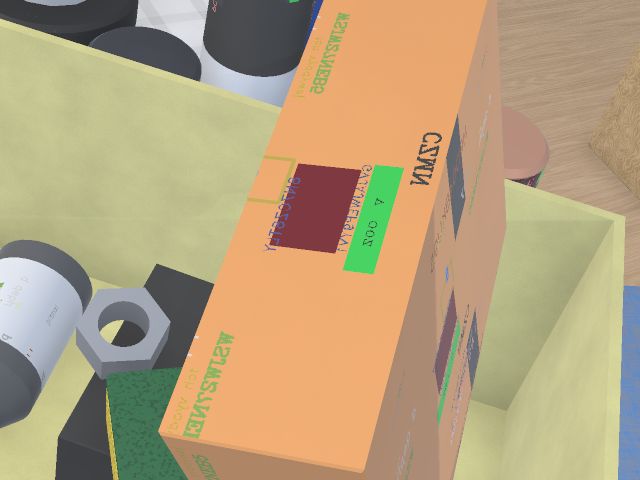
For this image, determine the depth of the surface at column 551, row 195.
Answer: 55.0 centimeters.
Checking: how far is the nut at column 130, row 311 from my camera right now?
Answer: 52.5 centimeters.
What is the Euclidean distance between the nut at column 130, row 311 and the surface at column 6, row 359?
Answer: 7.4 centimeters.
Find the distance between the surface at column 110, row 332 and the camera.
Answer: 64.0 centimeters.
Distance of the surface at column 285, row 420 from camera < 50 centimeters?
Answer: Yes.
